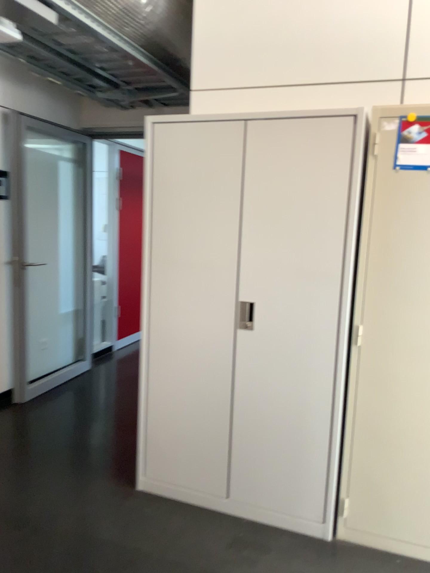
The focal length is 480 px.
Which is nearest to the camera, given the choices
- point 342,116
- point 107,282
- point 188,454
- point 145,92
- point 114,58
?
point 342,116

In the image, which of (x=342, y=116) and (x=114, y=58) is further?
(x=114, y=58)

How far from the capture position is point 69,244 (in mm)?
4180

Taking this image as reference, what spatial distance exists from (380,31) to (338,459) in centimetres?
205

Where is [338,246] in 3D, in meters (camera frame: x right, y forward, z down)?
(0.51, 2.00, -0.16)

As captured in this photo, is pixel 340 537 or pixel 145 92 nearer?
pixel 340 537

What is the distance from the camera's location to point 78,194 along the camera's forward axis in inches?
167

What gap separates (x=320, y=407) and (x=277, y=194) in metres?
0.95

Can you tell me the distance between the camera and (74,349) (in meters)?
4.37

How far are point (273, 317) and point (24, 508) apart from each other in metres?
1.50

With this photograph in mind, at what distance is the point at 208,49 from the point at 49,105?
173cm

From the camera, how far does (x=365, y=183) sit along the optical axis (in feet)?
6.42

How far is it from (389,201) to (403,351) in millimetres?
623

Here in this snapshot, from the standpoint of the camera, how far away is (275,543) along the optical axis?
83.3 inches

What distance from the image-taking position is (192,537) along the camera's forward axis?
2.13 metres

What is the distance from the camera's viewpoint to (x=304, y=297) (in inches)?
81.7

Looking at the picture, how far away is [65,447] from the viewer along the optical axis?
2881mm

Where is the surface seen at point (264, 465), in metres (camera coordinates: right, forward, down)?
(0.23, 2.22, 0.85)

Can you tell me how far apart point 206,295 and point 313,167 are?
2.46 ft

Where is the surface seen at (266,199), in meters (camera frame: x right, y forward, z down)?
(0.22, 2.09, -0.38)

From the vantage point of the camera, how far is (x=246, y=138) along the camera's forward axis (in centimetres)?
209

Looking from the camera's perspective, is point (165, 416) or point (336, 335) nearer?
point (336, 335)

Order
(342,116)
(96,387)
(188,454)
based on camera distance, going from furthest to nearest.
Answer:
(96,387)
(188,454)
(342,116)
